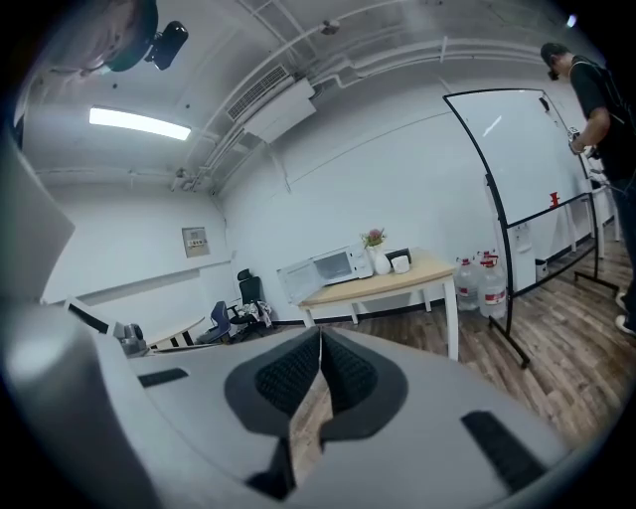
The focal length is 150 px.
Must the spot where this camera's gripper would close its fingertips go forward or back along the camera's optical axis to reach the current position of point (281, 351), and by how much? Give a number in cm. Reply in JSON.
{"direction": "back", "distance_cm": 3.4}

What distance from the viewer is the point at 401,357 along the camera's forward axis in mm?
63

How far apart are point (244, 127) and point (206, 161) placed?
3.743ft

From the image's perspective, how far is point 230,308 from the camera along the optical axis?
2.41 metres

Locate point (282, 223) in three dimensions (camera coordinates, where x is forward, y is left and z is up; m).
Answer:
(2.251, 0.592, 0.483)

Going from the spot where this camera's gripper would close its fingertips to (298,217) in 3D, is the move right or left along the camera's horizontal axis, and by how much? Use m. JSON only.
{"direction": "left", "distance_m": 0.317}

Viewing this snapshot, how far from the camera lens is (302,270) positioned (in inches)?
41.74

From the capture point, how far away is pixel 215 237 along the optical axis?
2.70 meters

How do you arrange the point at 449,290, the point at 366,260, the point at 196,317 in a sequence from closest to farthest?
1. the point at 449,290
2. the point at 366,260
3. the point at 196,317

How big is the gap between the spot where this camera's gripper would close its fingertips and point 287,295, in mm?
824

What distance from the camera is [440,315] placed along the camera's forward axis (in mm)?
1295

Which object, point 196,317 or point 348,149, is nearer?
point 348,149

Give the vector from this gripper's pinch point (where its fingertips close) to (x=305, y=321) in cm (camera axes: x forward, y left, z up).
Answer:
(93.9, 10.7, -44.1)

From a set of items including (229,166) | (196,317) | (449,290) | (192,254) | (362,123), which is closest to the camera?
(449,290)

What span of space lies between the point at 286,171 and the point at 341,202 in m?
1.05

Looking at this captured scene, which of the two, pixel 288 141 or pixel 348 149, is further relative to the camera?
pixel 288 141

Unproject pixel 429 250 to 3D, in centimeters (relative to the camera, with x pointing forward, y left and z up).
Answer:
(146.6, -121.4, 4.9)

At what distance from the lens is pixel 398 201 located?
154.5 centimetres

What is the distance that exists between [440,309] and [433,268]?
3.799ft

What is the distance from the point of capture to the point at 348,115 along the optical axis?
1.62 metres

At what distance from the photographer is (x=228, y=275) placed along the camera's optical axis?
2764 millimetres

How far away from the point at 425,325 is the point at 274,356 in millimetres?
1769

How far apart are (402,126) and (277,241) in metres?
2.37

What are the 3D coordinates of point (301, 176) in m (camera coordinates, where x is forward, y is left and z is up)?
(2.029, 0.283, 1.134)

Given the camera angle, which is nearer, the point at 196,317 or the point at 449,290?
the point at 449,290

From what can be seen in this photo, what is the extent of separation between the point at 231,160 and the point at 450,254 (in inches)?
152.22

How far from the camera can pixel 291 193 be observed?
2.13 metres
